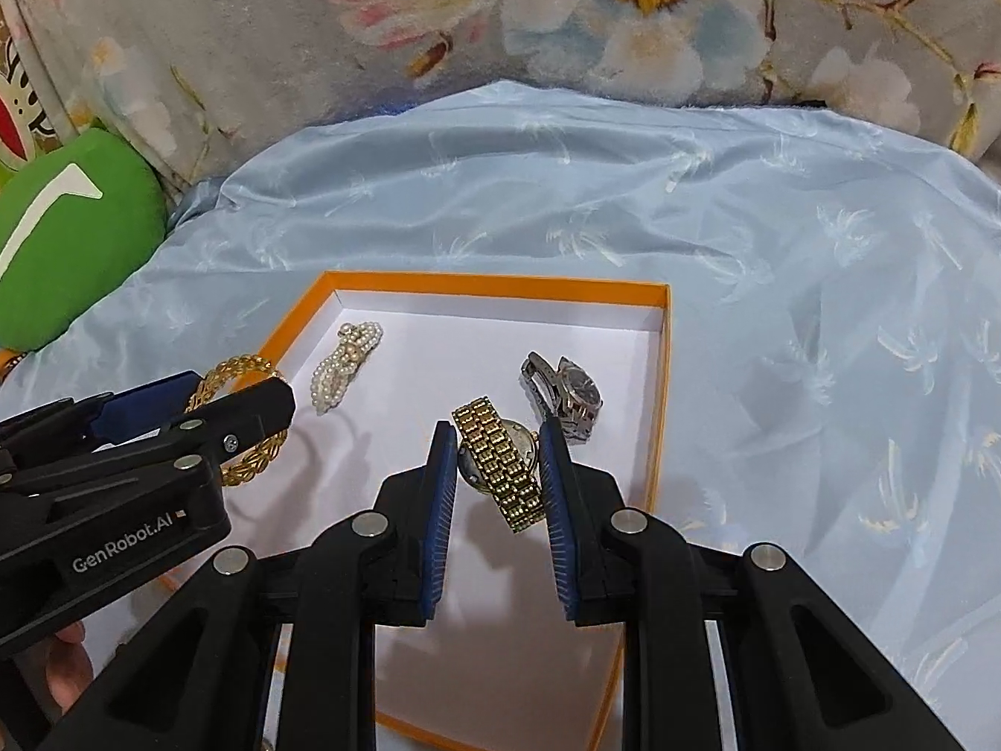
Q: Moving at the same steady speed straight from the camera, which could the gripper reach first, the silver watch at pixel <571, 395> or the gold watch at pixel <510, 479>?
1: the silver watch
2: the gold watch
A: 2: the gold watch
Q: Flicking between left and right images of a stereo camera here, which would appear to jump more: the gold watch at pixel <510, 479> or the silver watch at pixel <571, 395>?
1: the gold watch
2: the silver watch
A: 1: the gold watch
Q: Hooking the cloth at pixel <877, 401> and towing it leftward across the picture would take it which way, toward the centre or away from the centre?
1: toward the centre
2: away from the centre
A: 1: toward the centre
